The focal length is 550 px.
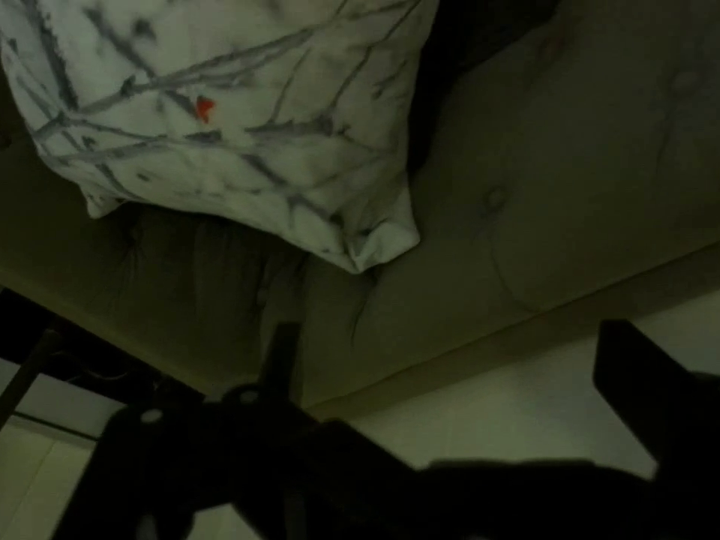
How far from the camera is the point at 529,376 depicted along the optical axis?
0.469m

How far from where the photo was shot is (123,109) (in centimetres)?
44.1

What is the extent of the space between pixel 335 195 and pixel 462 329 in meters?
0.159

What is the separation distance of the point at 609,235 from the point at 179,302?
45.0 cm

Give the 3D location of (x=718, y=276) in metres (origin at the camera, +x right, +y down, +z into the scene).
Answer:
(0.241, 0.004, 0.376)

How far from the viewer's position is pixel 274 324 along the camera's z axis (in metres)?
0.634

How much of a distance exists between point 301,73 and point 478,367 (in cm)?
29.5

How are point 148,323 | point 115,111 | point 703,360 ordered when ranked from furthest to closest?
1. point 148,323
2. point 115,111
3. point 703,360

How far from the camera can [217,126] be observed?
0.424 m

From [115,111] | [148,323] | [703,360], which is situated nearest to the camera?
[703,360]

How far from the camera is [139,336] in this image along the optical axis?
2.027ft

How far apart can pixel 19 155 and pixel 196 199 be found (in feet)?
0.728

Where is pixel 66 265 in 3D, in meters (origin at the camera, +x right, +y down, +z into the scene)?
(-0.315, -0.005, 0.584)

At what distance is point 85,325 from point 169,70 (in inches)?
13.81

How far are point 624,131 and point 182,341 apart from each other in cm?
48.6

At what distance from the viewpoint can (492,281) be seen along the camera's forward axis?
45.7cm

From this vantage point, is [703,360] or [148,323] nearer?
[703,360]

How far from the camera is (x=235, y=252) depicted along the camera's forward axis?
0.654 metres

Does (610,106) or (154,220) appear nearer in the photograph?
(610,106)

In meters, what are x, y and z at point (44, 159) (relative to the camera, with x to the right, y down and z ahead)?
(-0.312, -0.109, 0.539)

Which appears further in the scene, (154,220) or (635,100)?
(154,220)

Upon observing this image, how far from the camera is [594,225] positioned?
1.320 ft

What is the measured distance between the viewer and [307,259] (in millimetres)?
657
